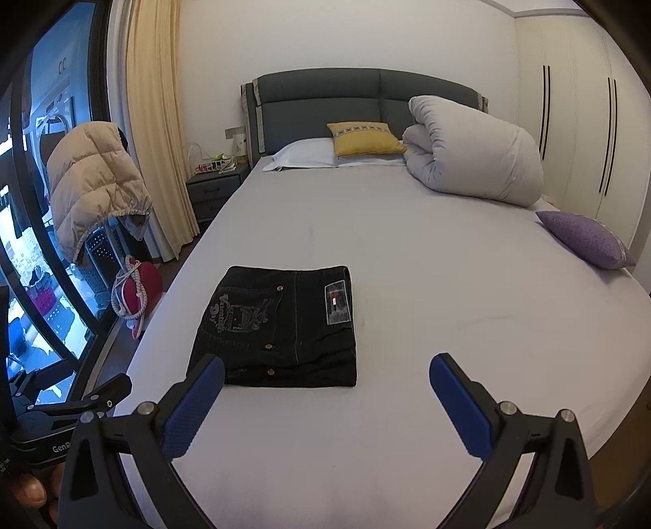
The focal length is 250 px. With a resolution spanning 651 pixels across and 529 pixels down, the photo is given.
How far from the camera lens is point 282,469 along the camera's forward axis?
0.773 ft

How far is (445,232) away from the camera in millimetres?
679

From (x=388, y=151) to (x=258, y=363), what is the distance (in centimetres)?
147.4

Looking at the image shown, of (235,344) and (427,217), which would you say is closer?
(235,344)

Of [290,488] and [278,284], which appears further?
[278,284]

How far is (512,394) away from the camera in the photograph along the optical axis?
0.275 m

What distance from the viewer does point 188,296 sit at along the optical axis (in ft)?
1.630

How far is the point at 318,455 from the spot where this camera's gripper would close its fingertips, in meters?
0.210

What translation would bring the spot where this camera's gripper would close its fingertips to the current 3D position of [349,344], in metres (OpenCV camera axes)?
(0.032, 0.049, 0.209)

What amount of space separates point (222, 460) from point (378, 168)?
1433mm

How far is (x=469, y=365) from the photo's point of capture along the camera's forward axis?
1.089 ft

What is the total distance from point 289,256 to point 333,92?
5.377 feet

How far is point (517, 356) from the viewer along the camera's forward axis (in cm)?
32.8

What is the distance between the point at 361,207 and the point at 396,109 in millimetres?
1405

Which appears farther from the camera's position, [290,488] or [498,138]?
[498,138]

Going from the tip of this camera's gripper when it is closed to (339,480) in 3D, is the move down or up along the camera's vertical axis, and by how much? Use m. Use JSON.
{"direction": "down", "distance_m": 0.191}

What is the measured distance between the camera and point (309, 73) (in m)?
1.398

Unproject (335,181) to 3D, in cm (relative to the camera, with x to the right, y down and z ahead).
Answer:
(4.7, -47.4, 111.3)

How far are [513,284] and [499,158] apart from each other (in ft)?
2.150

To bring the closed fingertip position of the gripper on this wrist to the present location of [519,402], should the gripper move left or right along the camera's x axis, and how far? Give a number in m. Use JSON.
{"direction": "right", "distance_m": 0.292}

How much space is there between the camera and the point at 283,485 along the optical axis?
21.8 cm

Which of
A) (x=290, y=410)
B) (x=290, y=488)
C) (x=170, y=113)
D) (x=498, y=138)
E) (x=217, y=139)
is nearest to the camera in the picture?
(x=290, y=488)

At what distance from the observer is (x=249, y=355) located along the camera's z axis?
1.066 feet

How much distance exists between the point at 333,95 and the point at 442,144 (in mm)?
1168

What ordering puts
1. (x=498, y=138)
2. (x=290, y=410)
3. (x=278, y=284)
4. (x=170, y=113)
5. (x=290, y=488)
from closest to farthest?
(x=290, y=488) < (x=290, y=410) < (x=278, y=284) < (x=498, y=138) < (x=170, y=113)

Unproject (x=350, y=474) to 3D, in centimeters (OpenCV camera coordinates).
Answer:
(2.9, 22.2, 22.9)

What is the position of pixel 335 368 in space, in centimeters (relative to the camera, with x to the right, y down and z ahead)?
(1.4, 11.6, 32.9)
